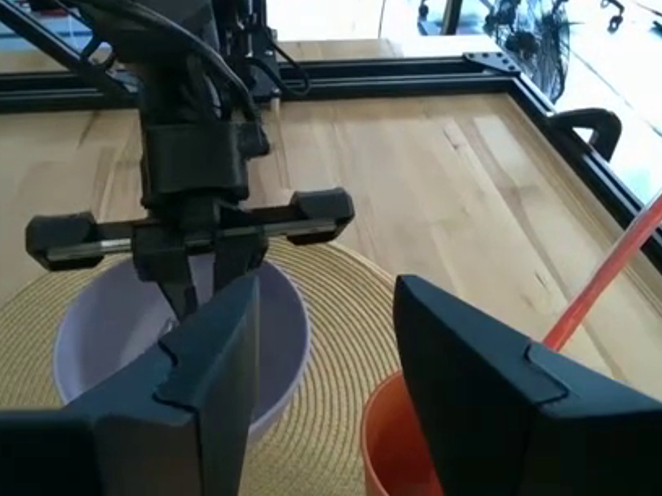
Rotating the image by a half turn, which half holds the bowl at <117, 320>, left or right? right
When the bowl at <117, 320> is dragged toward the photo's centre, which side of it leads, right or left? right
